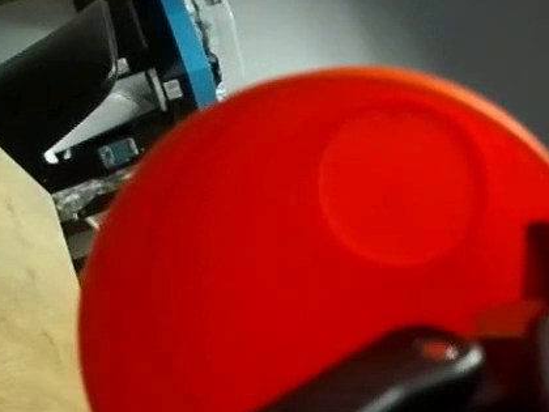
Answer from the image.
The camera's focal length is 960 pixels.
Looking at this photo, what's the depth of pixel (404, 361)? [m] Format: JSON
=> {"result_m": 0.12}
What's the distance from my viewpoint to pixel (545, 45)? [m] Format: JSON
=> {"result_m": 4.59}
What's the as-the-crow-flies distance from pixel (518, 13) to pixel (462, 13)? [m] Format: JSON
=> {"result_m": 0.28}
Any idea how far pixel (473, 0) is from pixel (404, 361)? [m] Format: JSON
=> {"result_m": 4.73}
